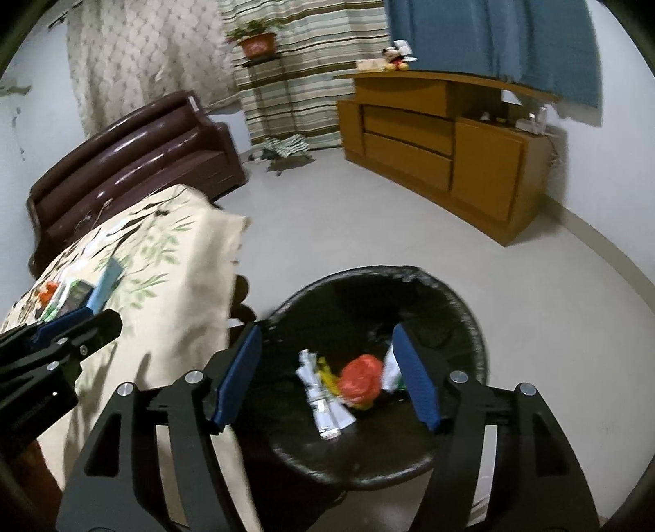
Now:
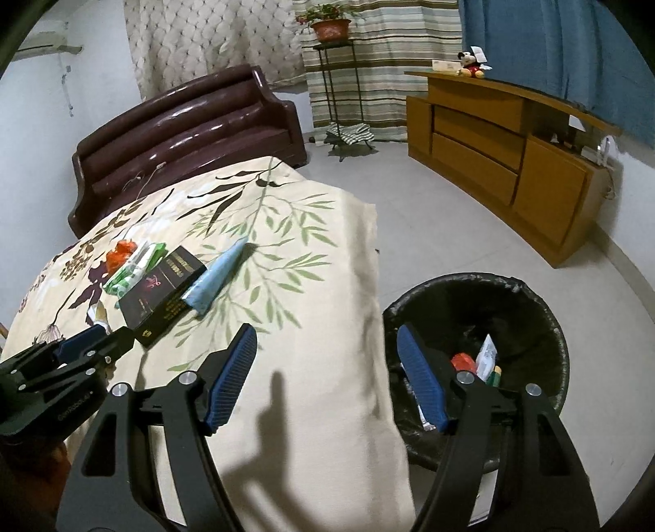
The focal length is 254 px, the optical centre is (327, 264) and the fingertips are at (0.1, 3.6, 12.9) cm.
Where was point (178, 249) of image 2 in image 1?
[79, 283]
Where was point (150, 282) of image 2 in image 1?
[62, 313]
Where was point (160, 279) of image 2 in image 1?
[67, 309]
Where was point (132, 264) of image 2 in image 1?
[55, 300]
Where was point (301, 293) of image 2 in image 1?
[141, 309]
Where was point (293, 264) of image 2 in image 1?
[143, 285]
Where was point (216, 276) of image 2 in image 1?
[94, 303]
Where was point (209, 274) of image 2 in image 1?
[90, 302]
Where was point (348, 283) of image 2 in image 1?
[176, 296]
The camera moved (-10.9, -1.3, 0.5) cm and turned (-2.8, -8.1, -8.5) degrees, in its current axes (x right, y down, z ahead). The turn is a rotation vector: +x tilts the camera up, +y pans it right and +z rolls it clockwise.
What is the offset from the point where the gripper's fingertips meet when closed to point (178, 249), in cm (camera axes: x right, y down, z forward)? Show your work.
Match in image 1: (79, 283)
Lens distortion: too large to triangulate
Depth ≈ 21.2 cm
Right of the camera ≈ -14.3 cm
Down from the camera ≈ -1.5 cm
Offset = (right, down, depth) − fingertips = (-14.3, -1.5, 21.2) − (0.1, 3.6, 12.9) = (-14.4, -5.1, 8.3) cm
Is that point where the fingertips would close? no
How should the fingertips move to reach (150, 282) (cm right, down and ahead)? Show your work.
Match in image 1: (62, 313)
Lens distortion: too large to triangulate
Depth ≈ 18.2 cm
Right of the camera ≈ -15.6 cm
Down from the camera ≈ 1.6 cm
Offset = (right, down, depth) − fingertips = (-15.6, 1.6, 18.2) − (0.1, 3.6, 12.9) = (-15.7, -2.0, 5.3) cm
Is that point where the fingertips would close? no
